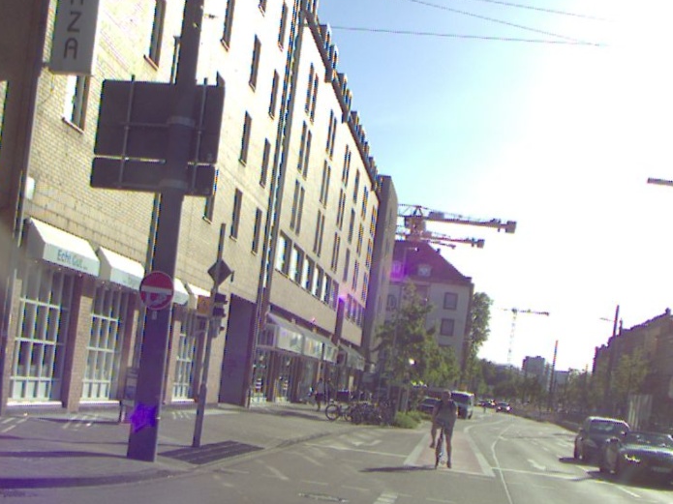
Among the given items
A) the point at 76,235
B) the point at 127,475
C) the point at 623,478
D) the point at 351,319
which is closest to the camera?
the point at 127,475

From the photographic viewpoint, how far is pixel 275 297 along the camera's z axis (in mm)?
44749

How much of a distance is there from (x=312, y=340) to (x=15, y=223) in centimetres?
3697

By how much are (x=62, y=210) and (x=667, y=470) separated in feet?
56.1

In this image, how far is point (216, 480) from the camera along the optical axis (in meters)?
14.3

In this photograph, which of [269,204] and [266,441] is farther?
[269,204]

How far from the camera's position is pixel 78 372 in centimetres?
2184

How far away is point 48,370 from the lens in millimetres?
20789

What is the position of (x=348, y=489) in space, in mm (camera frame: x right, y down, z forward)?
(179, 3801, 15756)

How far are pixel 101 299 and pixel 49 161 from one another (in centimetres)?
509

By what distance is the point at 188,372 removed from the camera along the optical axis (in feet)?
106

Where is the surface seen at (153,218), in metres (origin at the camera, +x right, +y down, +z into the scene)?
(-5.10, -0.90, 26.31)

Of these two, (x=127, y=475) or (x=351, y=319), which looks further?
(x=351, y=319)

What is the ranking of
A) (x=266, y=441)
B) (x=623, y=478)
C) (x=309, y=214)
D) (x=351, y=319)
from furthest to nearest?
(x=351, y=319) → (x=309, y=214) → (x=623, y=478) → (x=266, y=441)

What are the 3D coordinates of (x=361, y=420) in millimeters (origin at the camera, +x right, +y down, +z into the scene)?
(1196, 7974, 46875)

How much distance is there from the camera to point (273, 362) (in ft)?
166

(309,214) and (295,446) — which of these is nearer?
(295,446)

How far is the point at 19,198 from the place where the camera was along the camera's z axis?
18.2 meters

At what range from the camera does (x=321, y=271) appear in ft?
193

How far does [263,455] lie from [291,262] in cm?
2756

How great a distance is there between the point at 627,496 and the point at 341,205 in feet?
142

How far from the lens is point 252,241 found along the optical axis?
3885 centimetres

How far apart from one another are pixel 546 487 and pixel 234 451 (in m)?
7.10
